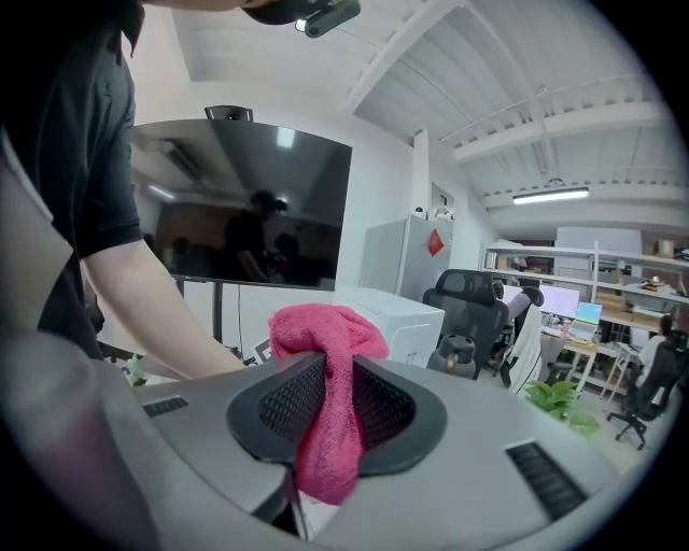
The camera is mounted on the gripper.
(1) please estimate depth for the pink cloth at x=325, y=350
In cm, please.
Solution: 10.5 cm
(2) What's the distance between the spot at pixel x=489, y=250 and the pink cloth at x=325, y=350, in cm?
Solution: 372.0 cm
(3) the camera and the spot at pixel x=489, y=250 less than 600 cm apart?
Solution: yes
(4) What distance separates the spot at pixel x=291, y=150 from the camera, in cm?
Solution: 58.4 cm
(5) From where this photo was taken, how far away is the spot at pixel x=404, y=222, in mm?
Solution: 1020 mm
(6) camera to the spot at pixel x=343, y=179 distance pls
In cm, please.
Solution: 68.4 cm
